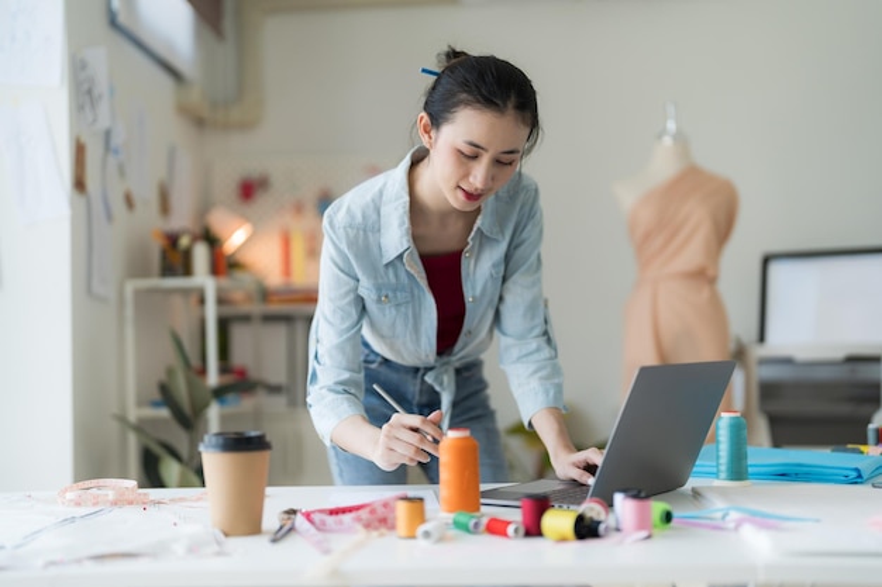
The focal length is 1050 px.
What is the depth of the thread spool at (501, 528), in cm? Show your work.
Endpoints: (484, 524), (524, 531)
Physical span ≈ 4.8 cm
Span in pixels = √((524 - 484)² + (531 - 524)²) = 41 px
Depth = focal length · physical span / span in pixels = 1050 · 4.8 / 41 = 122.9 cm
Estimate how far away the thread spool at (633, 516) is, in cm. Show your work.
Endpoints: (635, 492), (635, 534)
Physical span ≈ 4.8 cm
Span in pixels = 534 - 492 = 42 px
Depth = focal length · physical span / span in pixels = 1050 · 4.8 / 42 = 120.0 cm
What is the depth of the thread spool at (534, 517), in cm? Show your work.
Endpoints: (535, 494), (535, 536)
Physical span ≈ 5.0 cm
Span in pixels = 536 - 494 = 42 px
Depth = focal length · physical span / span in pixels = 1050 · 5.0 / 42 = 125.0 cm
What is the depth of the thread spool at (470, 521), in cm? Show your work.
Endpoints: (451, 520), (483, 525)
Physical span ≈ 3.9 cm
Span in pixels = √((483 - 451)² + (525 - 520)²) = 32 px
Depth = focal length · physical span / span in pixels = 1050 · 3.9 / 32 = 128.0 cm
